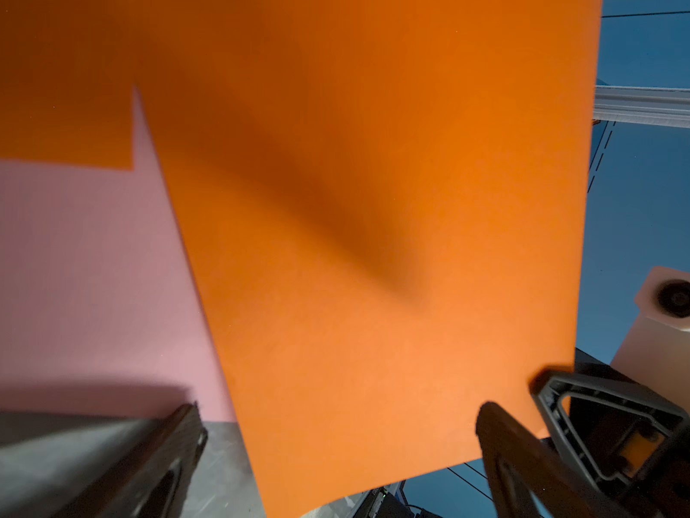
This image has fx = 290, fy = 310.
In image terms, is the pink paper located at (61, 278) left of the end effector? Answer in JSON. -> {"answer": true}
